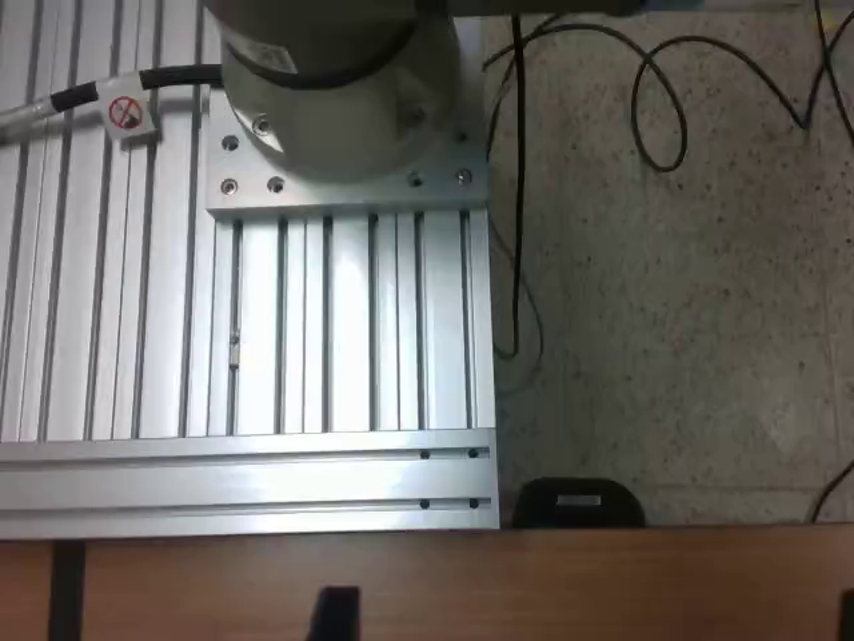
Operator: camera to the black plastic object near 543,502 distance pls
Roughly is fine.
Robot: About 82 cm.
